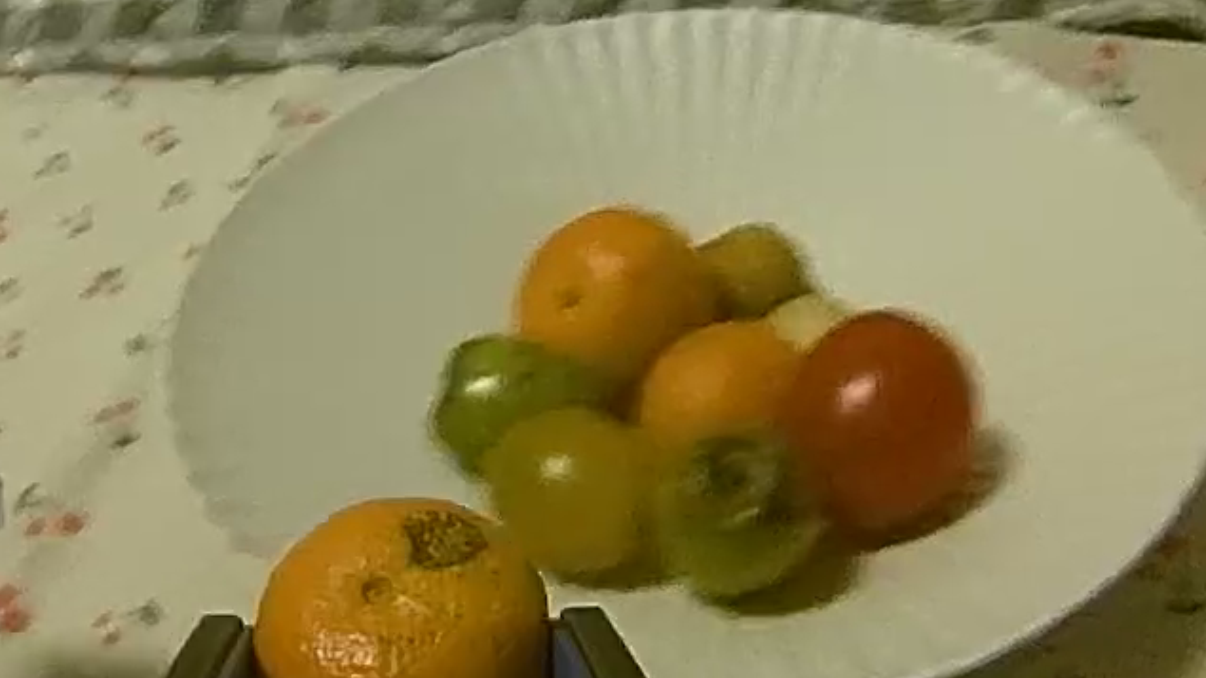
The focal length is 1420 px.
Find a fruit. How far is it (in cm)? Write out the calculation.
Pixel: (884, 394)
Edge pixels: (833, 329), (937, 508)
Apparent span = sqrt((937 - 833)^2 + (508 - 329)^2) = 207 px
Actual span ≈ 3.6 cm
Depth = focal length * actual span / apparent span = 1420 * 3.6 / 207 = 24.7 cm
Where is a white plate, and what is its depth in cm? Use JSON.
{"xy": [937, 179], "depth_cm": 31.1}
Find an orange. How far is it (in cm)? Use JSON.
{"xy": [399, 623], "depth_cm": 12.6}
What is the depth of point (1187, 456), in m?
0.212
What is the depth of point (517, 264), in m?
0.330
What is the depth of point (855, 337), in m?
0.240
